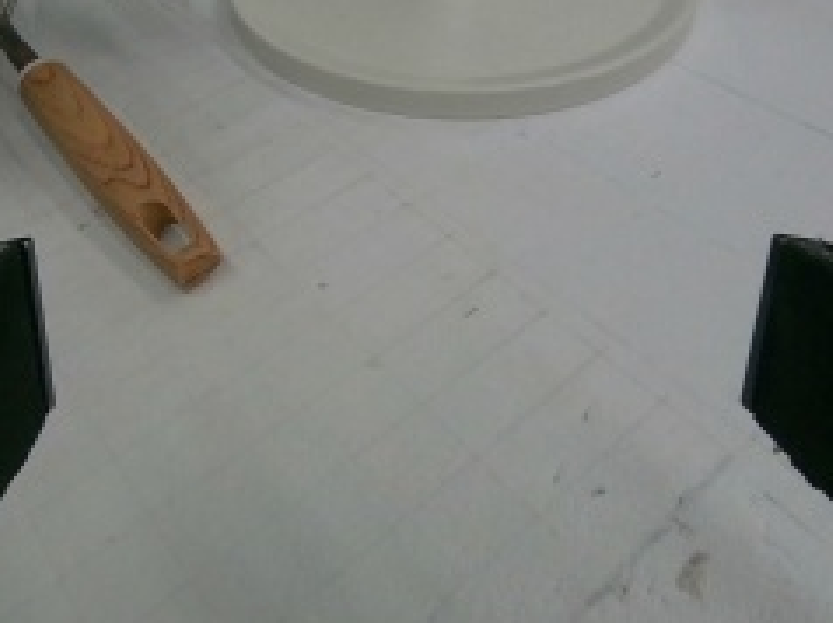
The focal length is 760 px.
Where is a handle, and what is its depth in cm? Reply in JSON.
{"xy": [110, 162], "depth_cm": 25.0}
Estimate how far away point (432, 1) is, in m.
0.32
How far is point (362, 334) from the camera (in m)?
0.22
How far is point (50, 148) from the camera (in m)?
0.29
